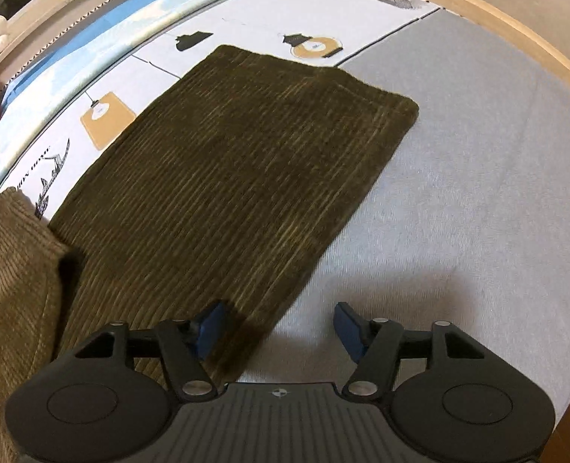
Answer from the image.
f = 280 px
is the surface at (49, 252) nearer to camera compared to the surface at (220, 351)
Reply YES or NO.
NO

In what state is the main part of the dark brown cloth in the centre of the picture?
Spread out mostly flat

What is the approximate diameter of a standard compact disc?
A standard compact disc is approximately 12 centimetres in diameter.

Tell me if the surface at (471, 319) is beyond 300 mm from the camera. Reply YES or NO.
NO

What's the distance to the point at (471, 199) from the camera position? Give it in mm. A rough figure will do. Use a full sentence.
The point at (471, 199) appears at a camera distance of 167 mm.

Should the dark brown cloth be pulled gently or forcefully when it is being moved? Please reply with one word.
Gently

How far away from the viewer does the surface at (277, 15) sit? Give it in mm. A rough figure will do. Use a full sentence.
The surface at (277, 15) lies at roughly 314 mm from the camera.

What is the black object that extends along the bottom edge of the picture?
It is part of the gripper to which the camera is attached.

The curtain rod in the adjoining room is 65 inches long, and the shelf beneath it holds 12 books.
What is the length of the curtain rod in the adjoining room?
The curtain rod is 65 inches long.

